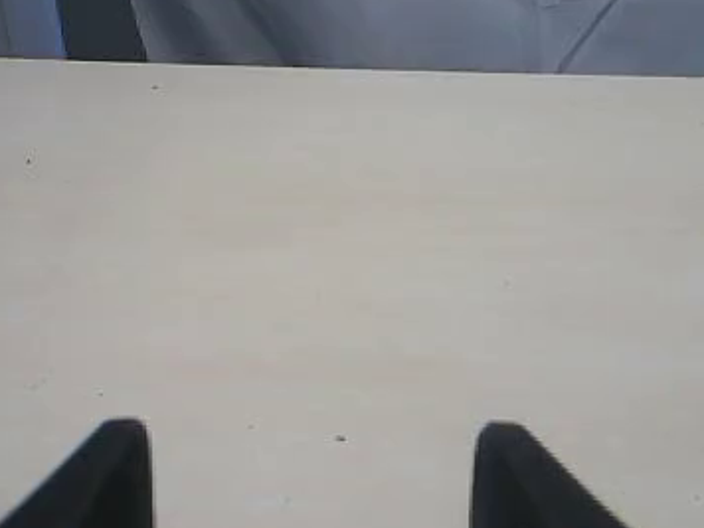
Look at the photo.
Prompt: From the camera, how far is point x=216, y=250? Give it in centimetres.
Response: I'd say 49.0 centimetres.

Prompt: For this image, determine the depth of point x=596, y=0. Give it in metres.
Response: 0.802 metres from the camera.

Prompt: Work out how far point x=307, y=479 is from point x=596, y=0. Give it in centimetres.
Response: That's roughly 57.2 centimetres.

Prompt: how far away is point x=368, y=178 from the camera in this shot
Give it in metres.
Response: I'd estimate 0.555 metres.

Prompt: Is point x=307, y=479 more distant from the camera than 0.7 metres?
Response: no

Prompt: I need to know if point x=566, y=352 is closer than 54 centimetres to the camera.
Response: yes

